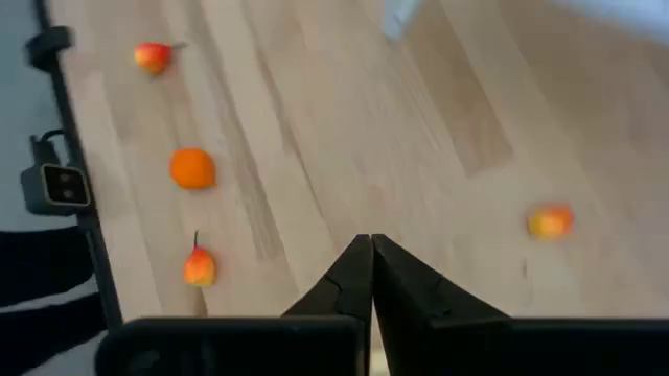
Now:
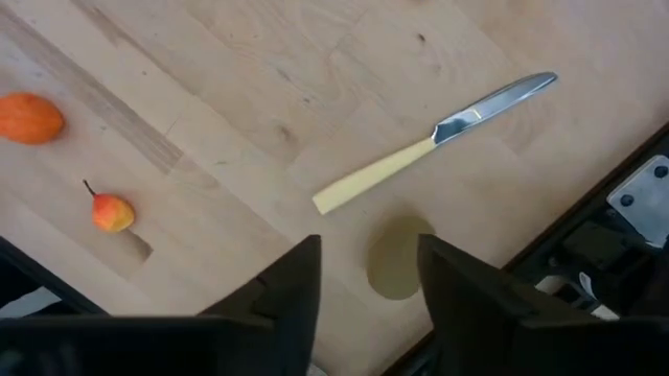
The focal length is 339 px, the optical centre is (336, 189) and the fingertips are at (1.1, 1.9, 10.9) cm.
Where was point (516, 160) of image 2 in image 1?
out of view
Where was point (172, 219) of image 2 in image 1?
[241, 298]
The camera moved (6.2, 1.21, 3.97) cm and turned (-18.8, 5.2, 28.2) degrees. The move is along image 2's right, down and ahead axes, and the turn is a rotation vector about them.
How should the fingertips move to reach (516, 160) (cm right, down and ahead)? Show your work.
In image 1: out of view, so can't triangulate
Estimated depth: about 28.3 cm
Right of the camera: about 15.2 cm
Down from the camera: about -2.5 cm
From the fingertips = (right, down, depth) - fingertips = (15.2, -2.5, 28.3) - (1.1, 1.9, 10.9) = (14.1, -4.4, 17.4) cm
Between the fingers? no
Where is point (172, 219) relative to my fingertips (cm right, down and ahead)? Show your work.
In image 1: (241, 298)
Lens distortion: small
Corrected for the turn = (241, 298) rotated by (18.8, -5.2, -28.2) degrees = (250, 226)
Parallax in x = 250 - 172 = 78 px
Pixels from centre = 250 - 336 = -86 px
Depth = (focal length * move right - pixels from centre * move ahead) / parallax = (339 * 6.2 - (-86) * 3.97) / 78 = (2101.8 - (-341.42)) / 78 = 2443.22 / 78 = 31.3 cm
Right of the camera = (x - centre x) * depth / focal length = (172 - 336) * 31.3 / 339 = -15.1 cm
Down from the camera = (y - centre y) * depth / focal length = (219 - 189) * 31.3 / 339 = 2.8 cm
From the fingertips = (right, down, depth) - fingertips = (-15.1, 2.8, 31.3) - (1.1, 1.9, 10.9) = (-16.2, 0.9, 20.4) cm
Between the fingers? no
